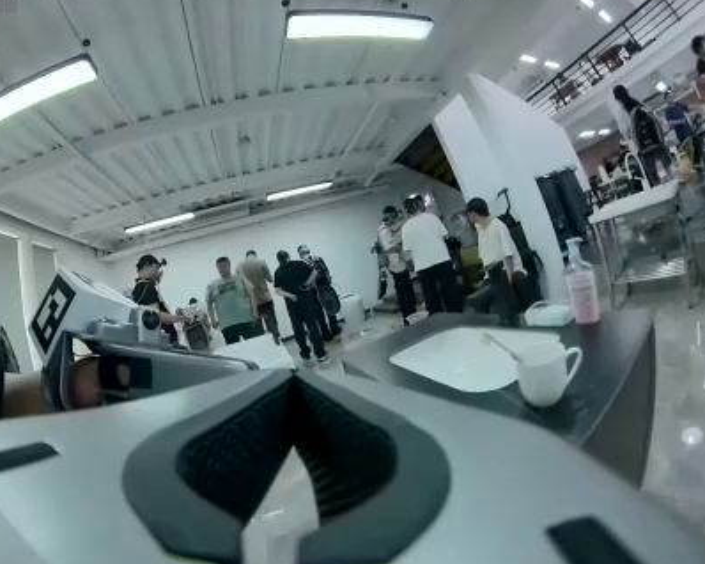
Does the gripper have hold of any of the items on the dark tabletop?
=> No, the gripper isn't holding any of the items on the tabletop.
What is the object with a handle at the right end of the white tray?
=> It is a white mug.
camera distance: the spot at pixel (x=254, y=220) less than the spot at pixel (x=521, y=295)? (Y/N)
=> N
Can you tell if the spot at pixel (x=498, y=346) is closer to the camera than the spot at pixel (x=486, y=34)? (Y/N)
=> Y
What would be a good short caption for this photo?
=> Gripper's view of a tabletop and people in a bright, white-walled hall
